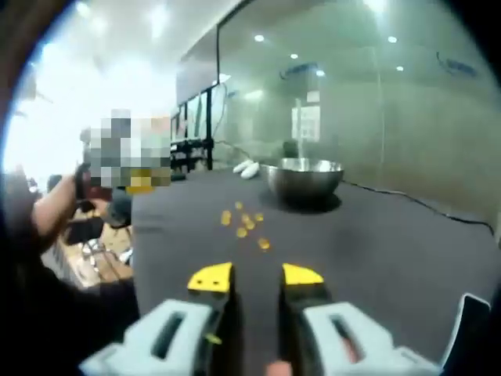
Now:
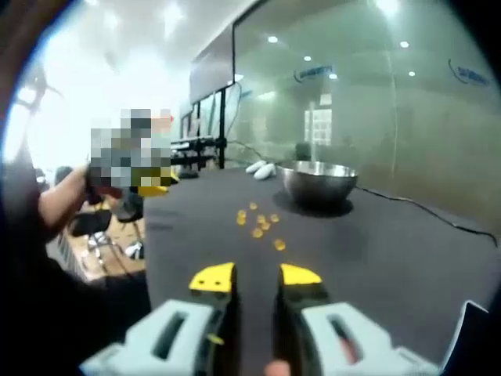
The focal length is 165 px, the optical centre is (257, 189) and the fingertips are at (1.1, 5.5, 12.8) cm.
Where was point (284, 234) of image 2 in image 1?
[270, 233]
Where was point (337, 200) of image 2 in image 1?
[322, 196]
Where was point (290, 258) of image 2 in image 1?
[278, 256]
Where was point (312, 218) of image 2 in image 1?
[299, 214]
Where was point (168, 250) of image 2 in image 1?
[157, 252]
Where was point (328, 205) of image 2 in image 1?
[314, 201]
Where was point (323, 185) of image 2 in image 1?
[310, 181]
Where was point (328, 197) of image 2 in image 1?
[314, 192]
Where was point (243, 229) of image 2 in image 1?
[228, 229]
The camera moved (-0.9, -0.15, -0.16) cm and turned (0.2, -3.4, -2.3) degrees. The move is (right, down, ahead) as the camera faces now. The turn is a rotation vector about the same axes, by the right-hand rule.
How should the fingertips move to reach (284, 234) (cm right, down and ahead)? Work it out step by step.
Same point in image 1: (270, 233)
Lens distortion: small
With the camera's turn undone = (270, 233) rotated by (-0.2, 3.4, 2.3) degrees = (278, 235)
Parallax in x = 278 - 284 = -6 px, too small to triangulate
Depth by eye ≈ 25.7 cm
Right of the camera ≈ 4.5 cm
Down from the camera ≈ 7.4 cm
From the fingertips = (right, down, depth) - fingertips = (4.5, 7.4, 25.7) - (1.1, 5.5, 12.8) = (3.4, 1.9, 12.9) cm
If I closed now, would that point be between the fingertips? no
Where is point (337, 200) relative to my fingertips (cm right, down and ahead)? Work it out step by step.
Same point in image 1: (322, 196)
Lens distortion: small
With the camera's turn undone = (322, 196) rotated by (-0.2, 3.4, 2.3) degrees = (333, 200)
Parallax in x = 333 - 337 = -4 px, too small to triangulate
Depth by eye ≈ 30.9 cm
Right of the camera ≈ 16.3 cm
Down from the camera ≈ 2.4 cm
From the fingertips = (right, down, depth) - fingertips = (16.3, 2.4, 30.9) - (1.1, 5.5, 12.8) = (15.2, -3.1, 18.1) cm
If I closed now, would that point be between the fingertips? no
